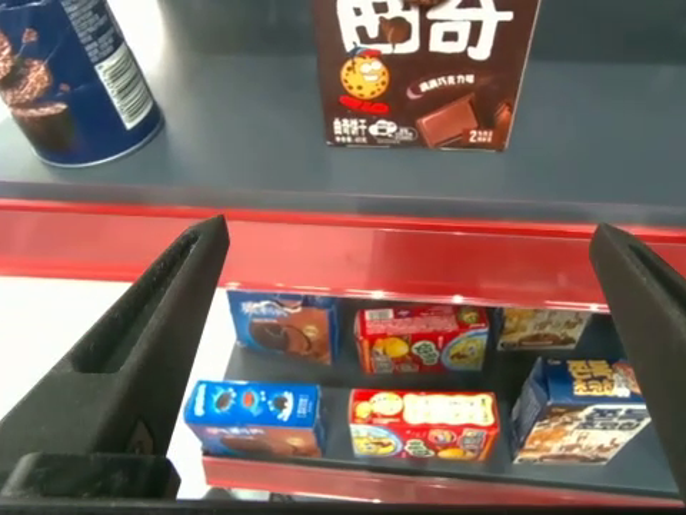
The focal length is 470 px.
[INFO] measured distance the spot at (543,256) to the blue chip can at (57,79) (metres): 0.229
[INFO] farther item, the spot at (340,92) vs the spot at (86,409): spot at (340,92)
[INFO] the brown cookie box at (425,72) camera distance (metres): 0.203
